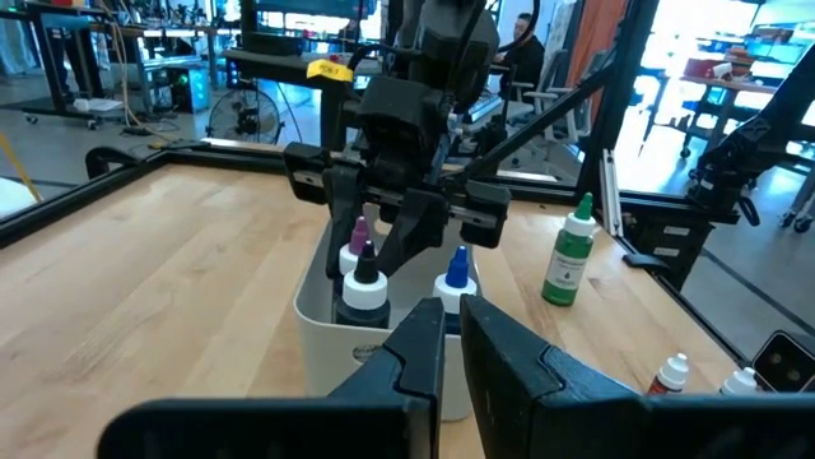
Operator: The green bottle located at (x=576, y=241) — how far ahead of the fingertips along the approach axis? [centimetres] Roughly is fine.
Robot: 29 centimetres
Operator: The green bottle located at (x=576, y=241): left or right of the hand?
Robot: right
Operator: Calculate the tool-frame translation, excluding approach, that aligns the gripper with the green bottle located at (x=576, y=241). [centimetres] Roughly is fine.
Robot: 15 centimetres right, then 9 centimetres down
